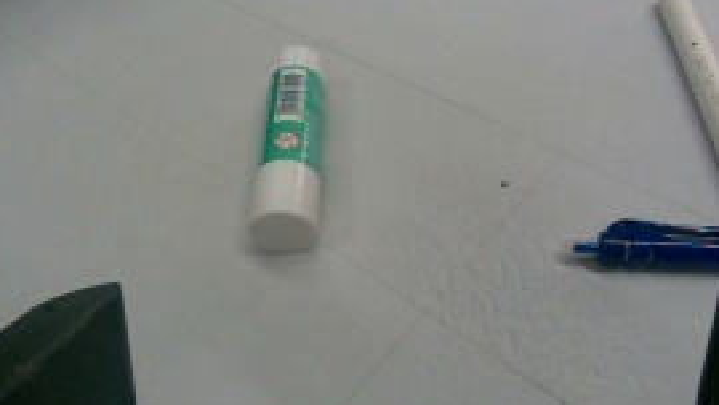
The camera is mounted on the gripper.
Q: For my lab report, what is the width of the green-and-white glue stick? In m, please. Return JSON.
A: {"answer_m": 0.022}
